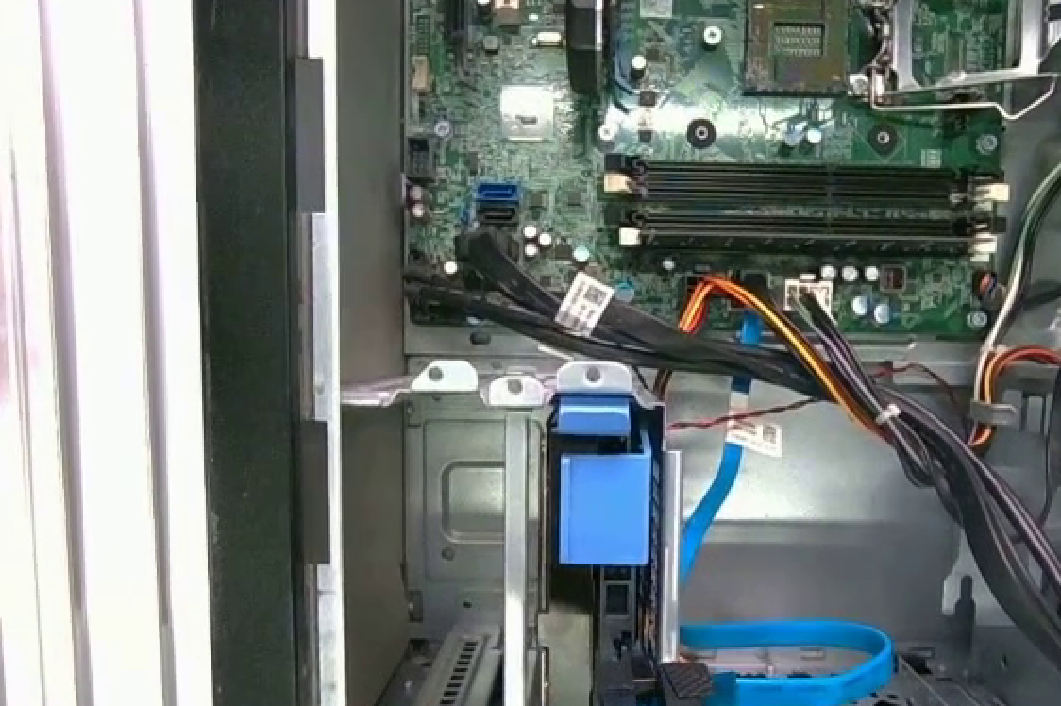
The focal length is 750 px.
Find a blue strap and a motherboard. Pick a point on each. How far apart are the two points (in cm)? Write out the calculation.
Blue strap: pixel (707, 510), depth ≈ 27.1 cm
Motherboard: pixel (652, 114), depth ≈ 30.7 cm
Offset across the image ≈ 15.9 cm
Depth offset = 30.7 - 27.1 = 3.6 cm
Straight-line distance = sqrt(offset across the image^2 + depth offset^2) = sqrt(15.9^2 + 3.6^2) = 16.3 cm
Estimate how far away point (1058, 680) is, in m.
0.279
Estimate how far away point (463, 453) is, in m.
0.332
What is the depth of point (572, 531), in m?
0.176
